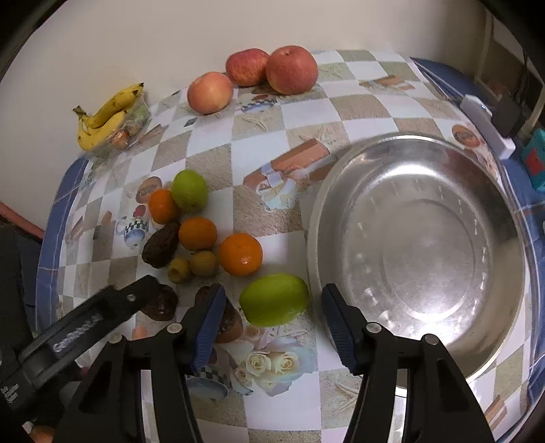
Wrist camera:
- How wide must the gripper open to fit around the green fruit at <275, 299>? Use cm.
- Around 4.8 cm, I'd say.
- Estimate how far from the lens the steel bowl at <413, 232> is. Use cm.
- The depth is 15.8 cm.
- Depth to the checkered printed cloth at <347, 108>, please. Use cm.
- Close to 21.3 cm.
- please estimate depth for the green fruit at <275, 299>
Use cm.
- Its depth is about 13.5 cm.
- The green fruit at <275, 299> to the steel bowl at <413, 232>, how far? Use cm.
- Around 13.5 cm, point to point.
